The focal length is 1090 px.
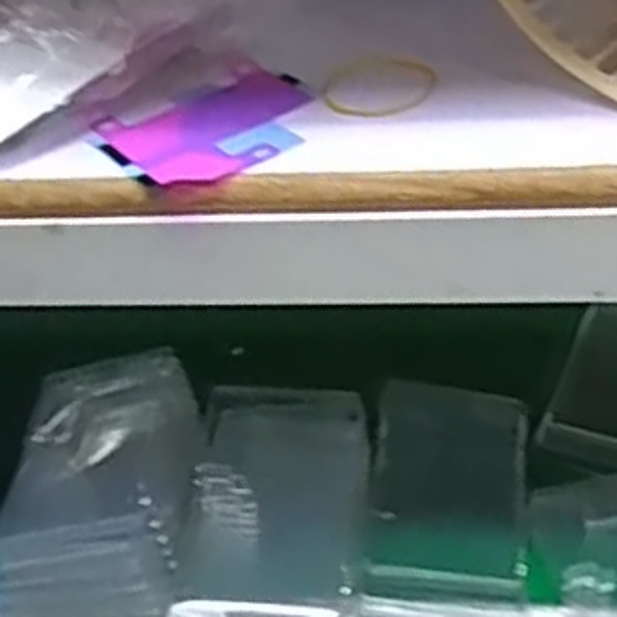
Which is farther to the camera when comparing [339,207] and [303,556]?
[303,556]

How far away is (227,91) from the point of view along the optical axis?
42.1 centimetres

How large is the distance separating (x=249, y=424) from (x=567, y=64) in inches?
8.78

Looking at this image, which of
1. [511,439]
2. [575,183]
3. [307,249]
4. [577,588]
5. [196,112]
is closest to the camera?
[575,183]

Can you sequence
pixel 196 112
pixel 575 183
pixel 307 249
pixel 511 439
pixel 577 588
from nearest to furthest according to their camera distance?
pixel 575 183 < pixel 196 112 < pixel 577 588 < pixel 511 439 < pixel 307 249

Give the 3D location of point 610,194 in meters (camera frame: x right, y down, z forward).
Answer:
(0.100, -0.038, 0.364)

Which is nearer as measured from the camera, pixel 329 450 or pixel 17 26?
pixel 17 26

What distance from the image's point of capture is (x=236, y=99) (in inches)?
16.40

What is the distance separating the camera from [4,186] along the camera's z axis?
0.38m

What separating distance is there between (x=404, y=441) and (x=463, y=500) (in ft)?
0.14

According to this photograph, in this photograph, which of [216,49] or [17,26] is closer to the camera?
[17,26]

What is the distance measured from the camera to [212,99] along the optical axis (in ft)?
1.37

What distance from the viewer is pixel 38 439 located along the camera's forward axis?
0.51 metres

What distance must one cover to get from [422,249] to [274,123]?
0.778ft

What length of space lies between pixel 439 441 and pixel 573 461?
70 millimetres

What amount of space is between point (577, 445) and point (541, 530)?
0.07 metres

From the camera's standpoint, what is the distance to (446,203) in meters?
0.37

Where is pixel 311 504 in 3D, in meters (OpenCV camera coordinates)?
(0.001, 0.090, 0.511)

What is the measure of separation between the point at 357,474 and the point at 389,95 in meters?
0.20

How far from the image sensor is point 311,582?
1.674 feet

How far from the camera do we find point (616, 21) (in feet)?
1.33

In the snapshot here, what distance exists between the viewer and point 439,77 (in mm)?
415

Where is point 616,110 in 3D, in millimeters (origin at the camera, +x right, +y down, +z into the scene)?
(109, -70, 387)
